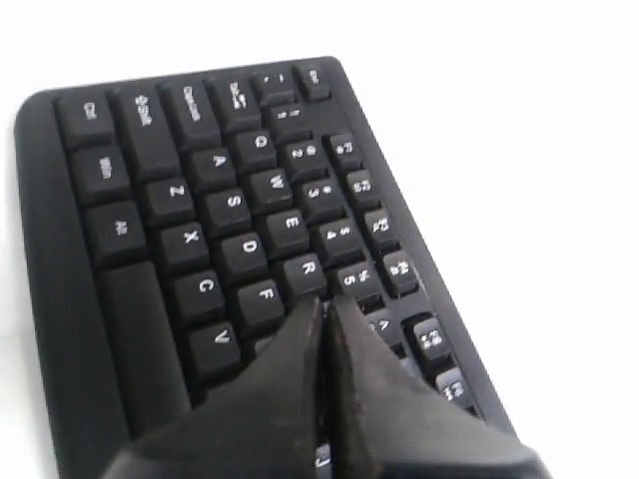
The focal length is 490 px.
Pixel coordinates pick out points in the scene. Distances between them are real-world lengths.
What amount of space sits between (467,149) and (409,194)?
5.0 centimetres

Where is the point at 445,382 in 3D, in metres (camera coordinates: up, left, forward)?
(-0.059, -0.046, 0.180)

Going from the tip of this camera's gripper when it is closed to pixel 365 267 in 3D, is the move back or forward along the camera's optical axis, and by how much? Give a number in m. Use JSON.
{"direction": "forward", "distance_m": 0.071}

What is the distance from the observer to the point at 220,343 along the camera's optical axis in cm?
16.4

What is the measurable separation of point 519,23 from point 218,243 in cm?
26.6

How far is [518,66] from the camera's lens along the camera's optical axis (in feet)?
1.02

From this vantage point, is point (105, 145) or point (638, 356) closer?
point (105, 145)

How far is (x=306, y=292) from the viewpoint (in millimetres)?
180

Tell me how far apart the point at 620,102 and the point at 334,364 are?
1.057 ft

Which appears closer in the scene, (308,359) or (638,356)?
(308,359)

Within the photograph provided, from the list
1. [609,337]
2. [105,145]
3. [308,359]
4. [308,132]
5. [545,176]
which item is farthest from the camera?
[545,176]

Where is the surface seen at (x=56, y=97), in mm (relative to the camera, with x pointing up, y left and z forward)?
(47, 100, 190)

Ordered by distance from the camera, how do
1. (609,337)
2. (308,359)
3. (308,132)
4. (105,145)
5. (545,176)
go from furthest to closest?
(545,176), (609,337), (308,132), (105,145), (308,359)

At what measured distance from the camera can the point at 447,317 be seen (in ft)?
0.64

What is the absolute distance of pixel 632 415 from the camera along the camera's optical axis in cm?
22.8

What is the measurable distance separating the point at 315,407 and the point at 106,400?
0.10 metres

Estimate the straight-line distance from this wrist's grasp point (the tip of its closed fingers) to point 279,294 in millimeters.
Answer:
62

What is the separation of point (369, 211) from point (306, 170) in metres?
0.03

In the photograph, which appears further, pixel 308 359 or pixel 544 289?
pixel 544 289

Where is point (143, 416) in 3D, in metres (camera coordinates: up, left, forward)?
(-0.060, 0.053, 0.151)

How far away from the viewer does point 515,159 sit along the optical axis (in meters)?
0.27

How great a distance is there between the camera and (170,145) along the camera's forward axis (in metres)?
0.19

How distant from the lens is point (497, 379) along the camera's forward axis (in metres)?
0.21

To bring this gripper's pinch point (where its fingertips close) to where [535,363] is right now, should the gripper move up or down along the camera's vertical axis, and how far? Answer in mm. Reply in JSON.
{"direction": "down", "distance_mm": 31}

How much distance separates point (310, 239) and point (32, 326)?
0.331 ft

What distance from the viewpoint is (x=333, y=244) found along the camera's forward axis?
0.19 metres

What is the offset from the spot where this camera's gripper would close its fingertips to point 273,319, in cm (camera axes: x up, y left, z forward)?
(-0.2, 1.8, 5.2)
